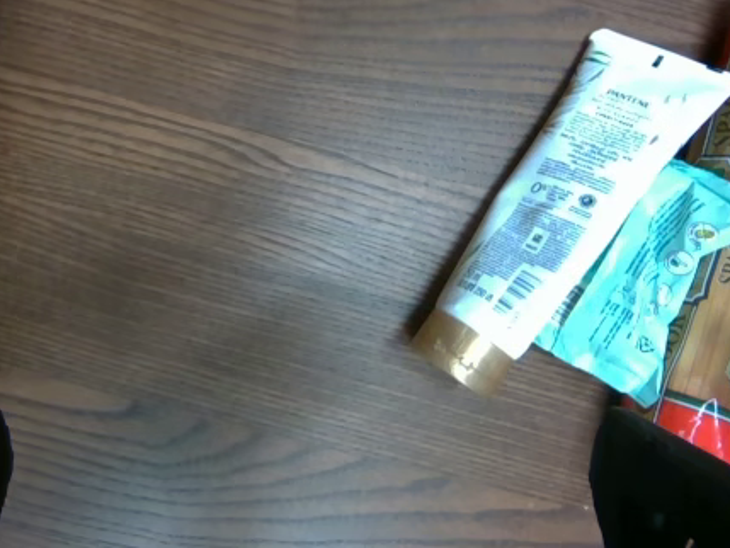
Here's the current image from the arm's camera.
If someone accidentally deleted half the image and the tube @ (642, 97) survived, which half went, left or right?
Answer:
left
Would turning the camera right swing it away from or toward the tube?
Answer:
toward
